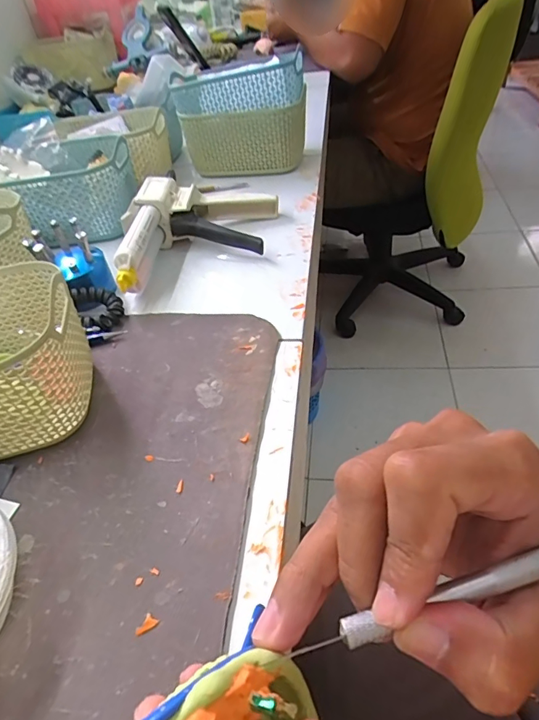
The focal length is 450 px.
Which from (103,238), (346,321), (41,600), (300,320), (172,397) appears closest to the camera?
(41,600)

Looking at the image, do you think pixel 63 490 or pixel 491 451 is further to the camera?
pixel 63 490

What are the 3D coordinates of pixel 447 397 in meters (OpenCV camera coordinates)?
(0.522, 0.109, 1.332)

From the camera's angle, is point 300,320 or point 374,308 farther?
point 374,308

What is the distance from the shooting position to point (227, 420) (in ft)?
1.007

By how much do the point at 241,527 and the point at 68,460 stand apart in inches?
5.03

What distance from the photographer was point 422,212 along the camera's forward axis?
1.144m

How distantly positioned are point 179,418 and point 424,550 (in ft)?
0.713

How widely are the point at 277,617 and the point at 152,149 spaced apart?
22.40 inches

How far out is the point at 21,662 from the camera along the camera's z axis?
0.704 ft

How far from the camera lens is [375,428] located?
4.095 ft

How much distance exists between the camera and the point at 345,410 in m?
1.273

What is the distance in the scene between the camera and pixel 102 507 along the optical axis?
10.63 inches

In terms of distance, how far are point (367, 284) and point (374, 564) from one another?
5.222 ft

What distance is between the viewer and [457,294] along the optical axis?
5.101ft

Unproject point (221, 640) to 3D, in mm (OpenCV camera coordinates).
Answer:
(-22, 131, 212)

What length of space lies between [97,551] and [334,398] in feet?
3.567

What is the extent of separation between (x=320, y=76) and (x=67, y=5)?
0.513 meters

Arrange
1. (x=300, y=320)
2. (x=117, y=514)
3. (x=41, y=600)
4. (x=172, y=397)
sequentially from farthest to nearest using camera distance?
(x=300, y=320)
(x=172, y=397)
(x=117, y=514)
(x=41, y=600)

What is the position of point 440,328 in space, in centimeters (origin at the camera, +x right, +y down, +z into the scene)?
(55.9, -10.2, 148.2)

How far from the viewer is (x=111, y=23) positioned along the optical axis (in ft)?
2.922

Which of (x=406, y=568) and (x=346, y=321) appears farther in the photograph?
(x=346, y=321)

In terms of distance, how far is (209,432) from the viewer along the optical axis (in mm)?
301
